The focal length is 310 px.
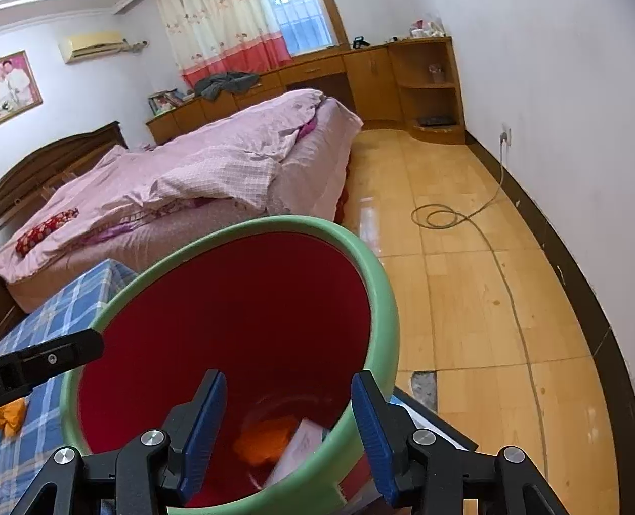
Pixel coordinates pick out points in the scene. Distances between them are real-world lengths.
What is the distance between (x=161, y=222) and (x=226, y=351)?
633 mm

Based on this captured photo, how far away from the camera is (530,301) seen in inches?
32.07

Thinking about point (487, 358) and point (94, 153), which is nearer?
point (487, 358)

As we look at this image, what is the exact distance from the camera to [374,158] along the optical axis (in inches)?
82.49

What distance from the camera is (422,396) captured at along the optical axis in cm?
68.3

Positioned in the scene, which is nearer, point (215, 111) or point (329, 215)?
point (329, 215)

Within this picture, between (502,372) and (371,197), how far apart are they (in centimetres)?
114.0

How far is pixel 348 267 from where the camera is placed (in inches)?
8.44

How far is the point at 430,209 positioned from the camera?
1.382 meters

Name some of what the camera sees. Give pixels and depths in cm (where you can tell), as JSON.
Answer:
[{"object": "packet", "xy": [301, 449], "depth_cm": 26.7}, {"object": "cable", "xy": [445, 217]}]

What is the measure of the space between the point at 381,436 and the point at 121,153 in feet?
10.289

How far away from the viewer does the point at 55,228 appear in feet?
3.897

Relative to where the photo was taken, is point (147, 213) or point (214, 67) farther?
point (214, 67)

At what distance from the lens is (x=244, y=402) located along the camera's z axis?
1.137 feet

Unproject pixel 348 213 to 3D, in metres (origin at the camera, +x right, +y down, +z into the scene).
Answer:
(0.155, -0.220, 1.533)

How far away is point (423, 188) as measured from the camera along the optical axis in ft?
5.176

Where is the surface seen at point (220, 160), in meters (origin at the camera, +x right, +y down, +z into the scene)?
(-0.242, -0.254, 0.751)

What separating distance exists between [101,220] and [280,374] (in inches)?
35.95
